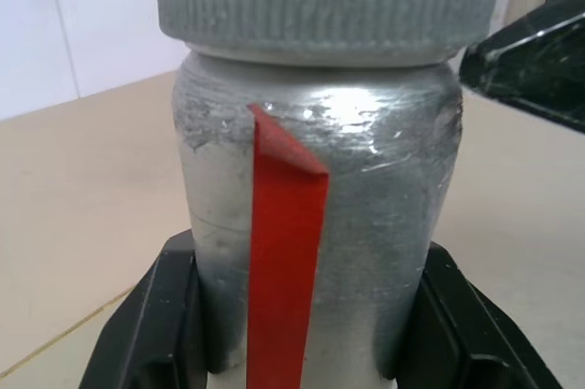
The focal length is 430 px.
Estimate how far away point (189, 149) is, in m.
0.063
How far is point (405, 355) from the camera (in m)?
0.077
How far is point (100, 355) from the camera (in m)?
0.061
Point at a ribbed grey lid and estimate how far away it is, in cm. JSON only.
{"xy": [440, 14], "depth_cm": 5.2}
